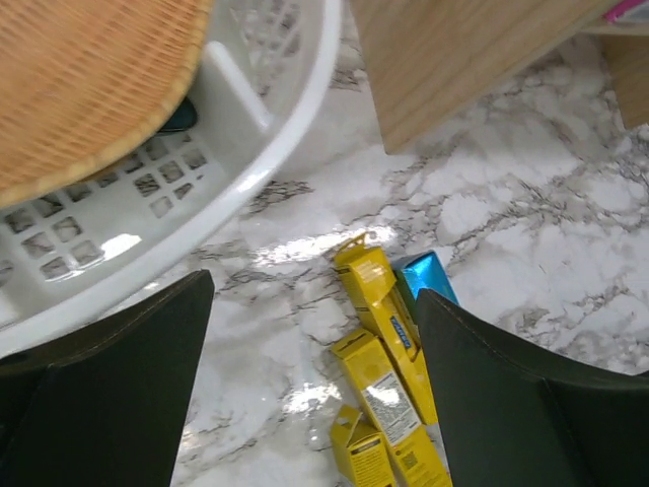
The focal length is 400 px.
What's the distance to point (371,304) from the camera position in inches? It's about 13.3 inches away.
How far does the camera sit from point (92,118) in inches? That's 9.4 inches.
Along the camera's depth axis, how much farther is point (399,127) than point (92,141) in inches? Roughly 5.9 inches.
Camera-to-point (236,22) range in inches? It's about 14.4 inches away.
